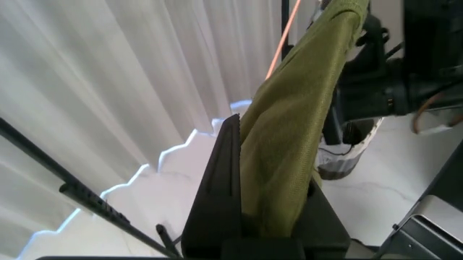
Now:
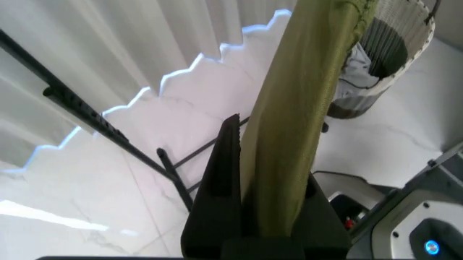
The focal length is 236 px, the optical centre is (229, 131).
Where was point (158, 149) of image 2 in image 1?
[157, 226]
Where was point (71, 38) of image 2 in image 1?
[80, 129]
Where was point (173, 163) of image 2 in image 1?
[173, 239]
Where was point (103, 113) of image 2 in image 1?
[103, 193]
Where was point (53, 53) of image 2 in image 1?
[63, 142]
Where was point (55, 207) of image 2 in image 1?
out of view
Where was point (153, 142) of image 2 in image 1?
[152, 219]
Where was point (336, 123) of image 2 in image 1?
[326, 183]
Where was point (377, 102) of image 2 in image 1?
[358, 163]
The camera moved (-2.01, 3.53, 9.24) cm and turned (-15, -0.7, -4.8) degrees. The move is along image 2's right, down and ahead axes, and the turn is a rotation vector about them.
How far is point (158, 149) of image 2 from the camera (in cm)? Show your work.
Match in image 1: (157, 226)
Lens distortion: small
With the camera's turn undone = (157, 226) rotated by (15, 0.7, 4.8) degrees = (160, 154)
Disparity in y = 154 - 149 = 5 px, too small to triangulate
Depth ≈ 116.2 cm
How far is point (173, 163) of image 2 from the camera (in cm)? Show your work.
Match in image 1: (173, 239)
Lens distortion: small
With the camera's turn undone = (173, 239) rotated by (15, 0.7, 4.8) degrees = (174, 166)
Disparity in y = 166 - 163 = 3 px, too small to triangulate
Depth ≈ 115.1 cm
